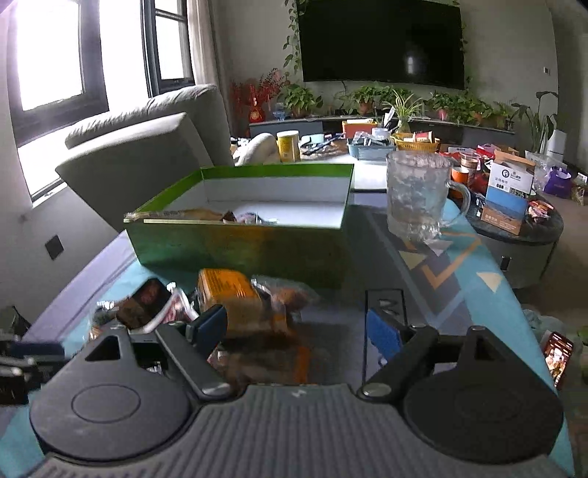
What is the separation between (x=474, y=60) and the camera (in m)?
1.78

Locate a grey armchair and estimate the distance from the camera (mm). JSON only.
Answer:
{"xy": [147, 154], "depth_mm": 591}

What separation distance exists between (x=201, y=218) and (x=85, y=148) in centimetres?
60.7

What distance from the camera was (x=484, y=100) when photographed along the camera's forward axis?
1983 millimetres

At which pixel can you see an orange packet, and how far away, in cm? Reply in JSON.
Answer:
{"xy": [230, 291], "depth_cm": 19.6}

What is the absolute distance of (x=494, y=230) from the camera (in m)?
0.66

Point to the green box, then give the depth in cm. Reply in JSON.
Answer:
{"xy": [239, 246], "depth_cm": 27.0}

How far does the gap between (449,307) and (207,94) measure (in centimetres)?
70.3

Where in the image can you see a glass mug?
(417, 191)

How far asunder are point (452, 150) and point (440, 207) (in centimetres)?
224.4

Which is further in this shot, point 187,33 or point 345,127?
point 187,33

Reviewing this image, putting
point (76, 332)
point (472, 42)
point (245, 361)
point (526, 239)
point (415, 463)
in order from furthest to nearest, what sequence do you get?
point (472, 42) > point (526, 239) > point (76, 332) > point (245, 361) > point (415, 463)

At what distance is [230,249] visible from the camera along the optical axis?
275 millimetres

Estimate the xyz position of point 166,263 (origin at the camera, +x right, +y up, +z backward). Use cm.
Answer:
(-16.5, -2.3, -31.7)

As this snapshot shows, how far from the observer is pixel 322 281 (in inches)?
10.57

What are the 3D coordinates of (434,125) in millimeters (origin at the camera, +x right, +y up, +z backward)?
(1266, 1096, -2114)

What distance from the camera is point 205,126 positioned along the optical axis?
65.5 cm

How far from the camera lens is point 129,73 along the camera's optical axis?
1315mm

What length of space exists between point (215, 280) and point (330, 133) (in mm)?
2347

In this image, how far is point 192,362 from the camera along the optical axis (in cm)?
6.8

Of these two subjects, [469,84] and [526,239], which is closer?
[526,239]
